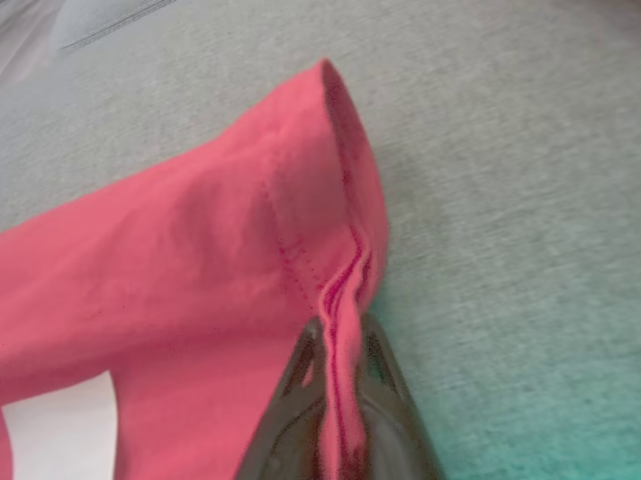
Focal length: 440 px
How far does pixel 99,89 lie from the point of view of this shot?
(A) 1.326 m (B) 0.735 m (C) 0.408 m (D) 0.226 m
D
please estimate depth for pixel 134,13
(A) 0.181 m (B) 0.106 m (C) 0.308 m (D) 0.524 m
D
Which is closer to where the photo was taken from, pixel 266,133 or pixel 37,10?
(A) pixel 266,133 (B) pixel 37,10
A
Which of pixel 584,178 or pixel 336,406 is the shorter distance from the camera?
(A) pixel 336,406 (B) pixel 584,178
A
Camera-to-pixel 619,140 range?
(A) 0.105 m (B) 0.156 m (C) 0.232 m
A
